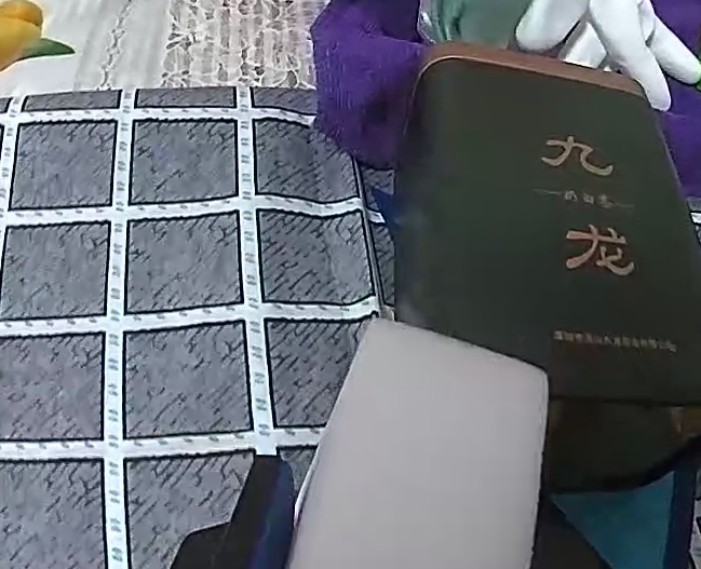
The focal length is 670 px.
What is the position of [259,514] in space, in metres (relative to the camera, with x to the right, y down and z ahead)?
(-0.013, 0.033, 0.090)

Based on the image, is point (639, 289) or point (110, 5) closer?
point (639, 289)

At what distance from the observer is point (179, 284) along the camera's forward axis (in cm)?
20.1

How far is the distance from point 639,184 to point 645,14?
0.521ft

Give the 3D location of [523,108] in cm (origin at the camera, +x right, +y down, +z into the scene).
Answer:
(4.9, -5.0, 17.9)

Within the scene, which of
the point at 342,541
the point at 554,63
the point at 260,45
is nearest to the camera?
the point at 342,541

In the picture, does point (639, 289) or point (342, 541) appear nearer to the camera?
point (342, 541)

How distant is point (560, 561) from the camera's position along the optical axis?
0.279ft

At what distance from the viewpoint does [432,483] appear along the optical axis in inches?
3.80

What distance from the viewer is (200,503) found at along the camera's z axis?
16.7 cm

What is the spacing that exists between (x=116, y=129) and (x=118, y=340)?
79mm

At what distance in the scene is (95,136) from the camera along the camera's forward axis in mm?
217

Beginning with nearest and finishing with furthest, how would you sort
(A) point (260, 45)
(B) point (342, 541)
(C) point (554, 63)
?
(B) point (342, 541)
(C) point (554, 63)
(A) point (260, 45)

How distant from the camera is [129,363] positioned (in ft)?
0.61

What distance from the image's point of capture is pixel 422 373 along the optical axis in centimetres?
11.2

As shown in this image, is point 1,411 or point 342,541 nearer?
point 342,541

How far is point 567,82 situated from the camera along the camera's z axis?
0.19m

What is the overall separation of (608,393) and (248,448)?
0.10 meters

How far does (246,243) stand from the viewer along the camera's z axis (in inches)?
8.19

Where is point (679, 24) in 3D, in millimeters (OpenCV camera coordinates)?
(194, -157, 339)

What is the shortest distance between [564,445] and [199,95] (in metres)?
0.17

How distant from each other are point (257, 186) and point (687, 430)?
151 mm
